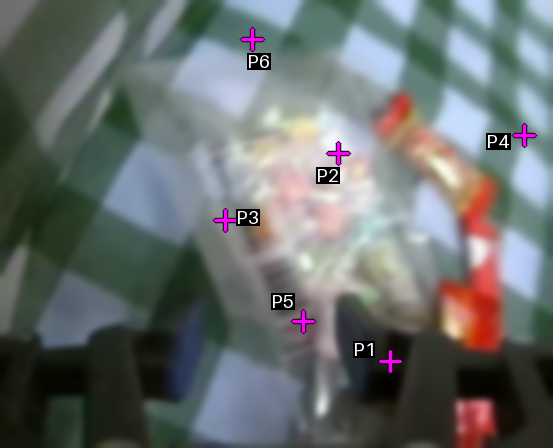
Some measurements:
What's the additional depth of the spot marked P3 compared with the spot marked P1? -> About 0.095 m
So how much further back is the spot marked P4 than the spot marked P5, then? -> About 0.111 m
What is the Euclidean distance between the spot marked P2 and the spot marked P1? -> About 0.139 m
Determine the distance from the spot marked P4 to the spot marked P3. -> About 0.210 m
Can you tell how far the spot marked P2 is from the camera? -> About 0.224 m
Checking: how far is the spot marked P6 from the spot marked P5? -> About 0.130 m
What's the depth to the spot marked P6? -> About 0.229 m
